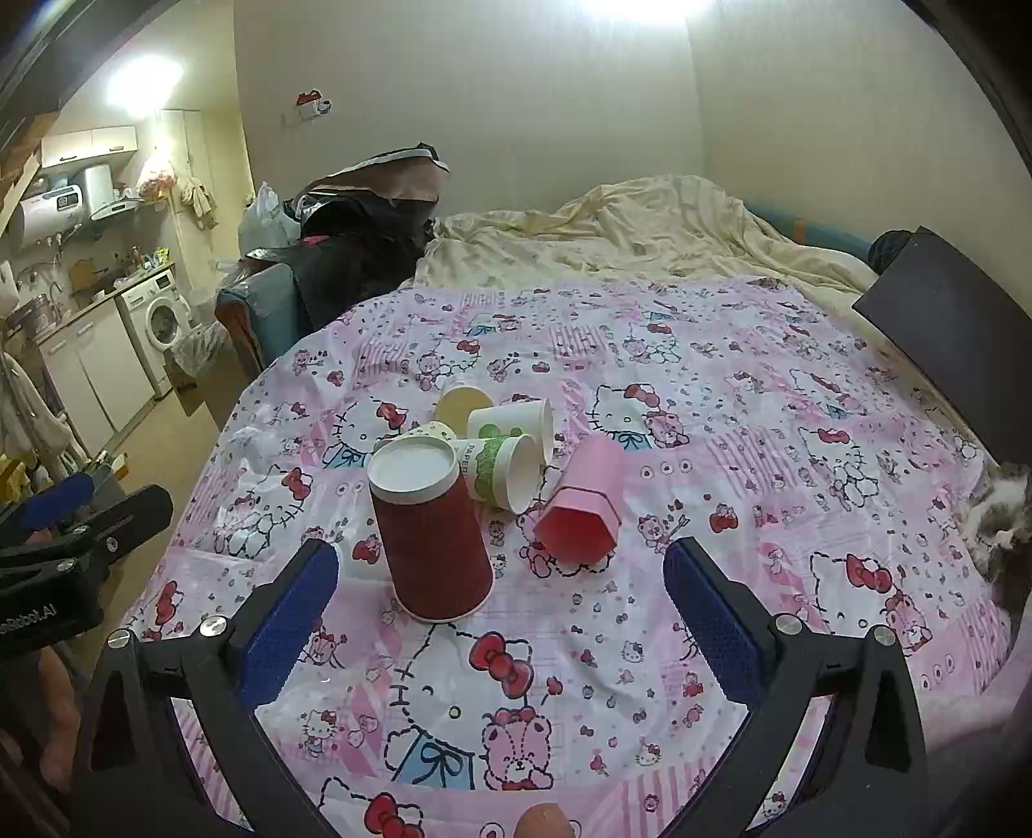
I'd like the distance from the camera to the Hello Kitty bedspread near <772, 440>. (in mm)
Its depth is about 376 mm.

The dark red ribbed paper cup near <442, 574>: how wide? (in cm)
Maybe 6.5 cm.

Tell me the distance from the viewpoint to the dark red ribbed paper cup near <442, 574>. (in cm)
25.8 cm.

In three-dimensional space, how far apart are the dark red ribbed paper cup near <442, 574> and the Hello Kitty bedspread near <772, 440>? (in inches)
About 14.9 in apart.

